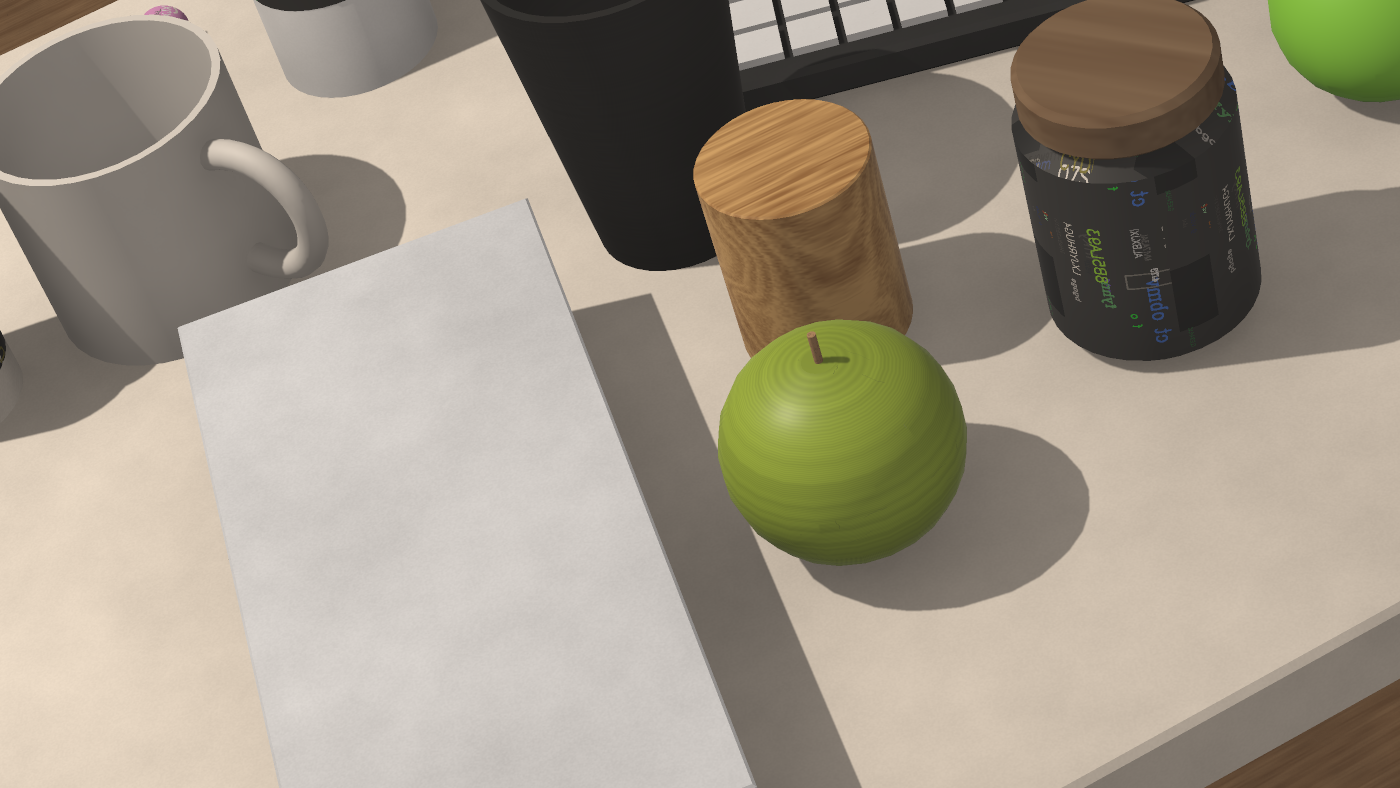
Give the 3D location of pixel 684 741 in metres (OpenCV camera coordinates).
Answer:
(-0.004, 0.088, 0.735)

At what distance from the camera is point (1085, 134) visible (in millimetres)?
802

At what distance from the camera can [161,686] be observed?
2.836 feet

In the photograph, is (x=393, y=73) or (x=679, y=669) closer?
(x=679, y=669)

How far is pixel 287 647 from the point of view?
792 millimetres

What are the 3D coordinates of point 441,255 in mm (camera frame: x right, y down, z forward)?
(-80, -43, 897)

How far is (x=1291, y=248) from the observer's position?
0.884 meters

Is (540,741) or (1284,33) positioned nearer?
(540,741)

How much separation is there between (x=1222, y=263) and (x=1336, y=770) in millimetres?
798

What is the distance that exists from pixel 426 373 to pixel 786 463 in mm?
126

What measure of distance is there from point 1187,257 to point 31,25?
68.87 inches

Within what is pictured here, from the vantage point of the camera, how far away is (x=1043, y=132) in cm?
81.2

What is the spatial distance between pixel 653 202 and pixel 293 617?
0.647ft

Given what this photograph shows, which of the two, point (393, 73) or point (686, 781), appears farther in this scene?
point (393, 73)

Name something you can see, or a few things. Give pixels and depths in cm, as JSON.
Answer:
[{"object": "jar", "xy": [1135, 177], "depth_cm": 80.8}, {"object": "mug", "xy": [154, 205], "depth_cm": 93.0}]

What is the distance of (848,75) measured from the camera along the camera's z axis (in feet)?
3.226

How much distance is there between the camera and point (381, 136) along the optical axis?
1.034 m

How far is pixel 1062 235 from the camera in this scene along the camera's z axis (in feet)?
2.737
